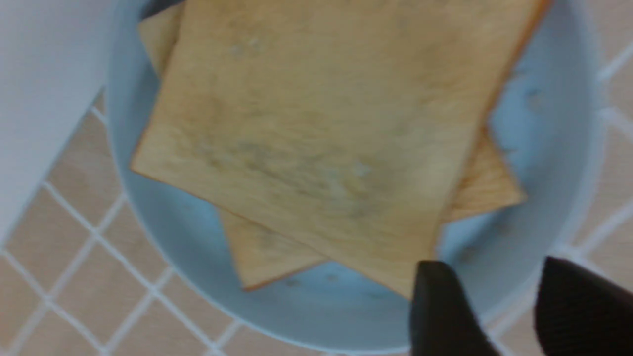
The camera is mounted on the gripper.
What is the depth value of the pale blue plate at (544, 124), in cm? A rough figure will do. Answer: 17 cm
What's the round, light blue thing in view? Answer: It's a plate.
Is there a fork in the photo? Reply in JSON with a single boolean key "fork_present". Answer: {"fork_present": false}
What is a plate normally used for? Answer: It's normally used for holding or serving food.
